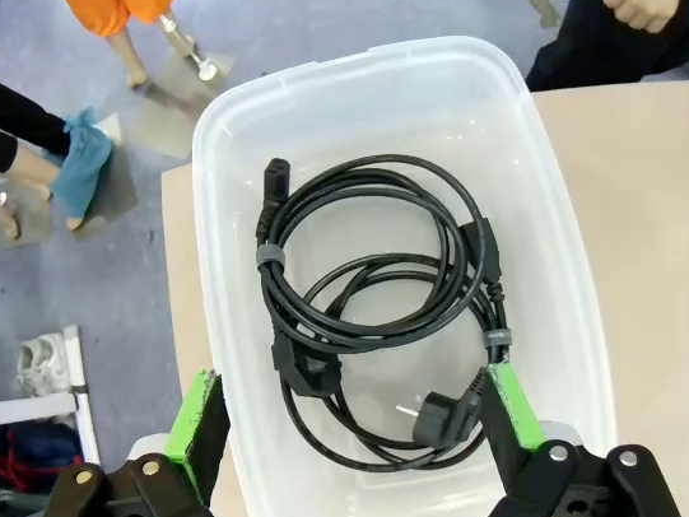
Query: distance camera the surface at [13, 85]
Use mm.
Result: 1636 millimeters from the camera.
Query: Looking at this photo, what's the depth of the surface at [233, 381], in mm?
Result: Close to 248 millimeters.
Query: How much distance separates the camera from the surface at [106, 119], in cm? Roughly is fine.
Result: The camera is 149 centimeters from the surface at [106, 119].
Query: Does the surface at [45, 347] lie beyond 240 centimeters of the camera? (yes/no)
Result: no
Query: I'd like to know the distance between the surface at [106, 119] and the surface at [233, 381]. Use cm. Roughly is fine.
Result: Roughly 159 centimeters in a straight line.
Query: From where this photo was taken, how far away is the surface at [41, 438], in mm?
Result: Looks like 1194 millimeters.
